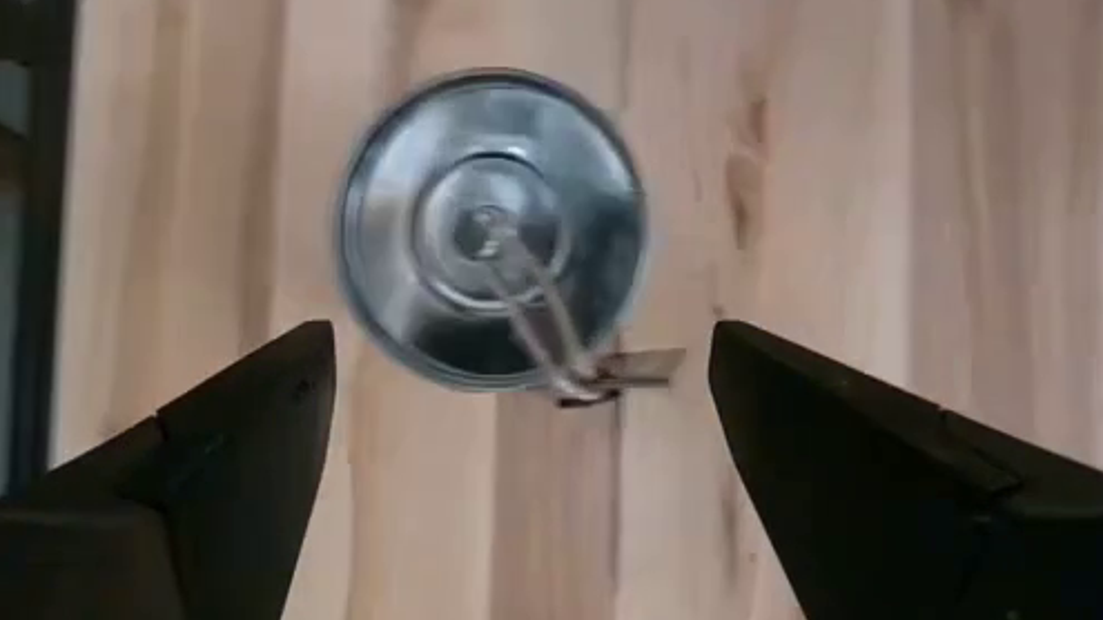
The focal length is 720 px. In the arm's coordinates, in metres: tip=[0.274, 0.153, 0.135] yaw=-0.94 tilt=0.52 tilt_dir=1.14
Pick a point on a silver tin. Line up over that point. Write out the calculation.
Silver tin: pixel (495, 146)
Where the gripper would land: (580, 328)
Error right in the picture ≈ -0.020 m
Error up in the picture ≈ 0.043 m
Picture right, in the arm's axes = (cos(yaw), sin(yaw)) = (cos(-0.94), sin(-0.94)) = (0.590, -0.808)
Picture up, in the arm's axes = (-sin(yaw), cos(yaw)) = (0.808, 0.590)
Move = error right × picture right + error up × picture up = -0.020 × (0.590, -0.808) + 0.043 × (0.808, 0.590) = (0.023, 0.042) m
Target = tip + move = (0.274, 0.153) + (0.023, 0.042) = (0.297, 0.195) m
Distance to move = √(0.023² + 0.042²) = 0.048 m
Lined up before the move (within 0.02 m)? 0.048 ≥ 0.02, so no
